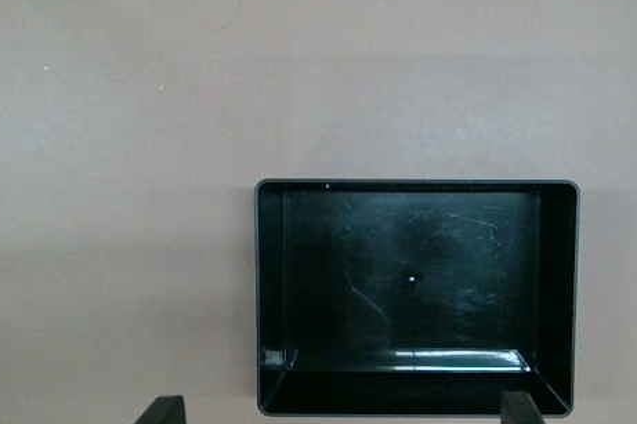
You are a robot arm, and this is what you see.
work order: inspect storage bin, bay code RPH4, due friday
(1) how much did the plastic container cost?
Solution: the photo doesn't show what it cost, so i can't tell.
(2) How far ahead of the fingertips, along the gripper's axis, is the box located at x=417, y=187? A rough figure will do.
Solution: About 17 in
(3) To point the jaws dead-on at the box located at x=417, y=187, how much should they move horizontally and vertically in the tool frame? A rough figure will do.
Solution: Right by 2 in, up by 1 in
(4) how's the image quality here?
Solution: a bit soft and grainy
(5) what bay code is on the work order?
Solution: the bay code is RPH4.
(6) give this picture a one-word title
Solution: tray
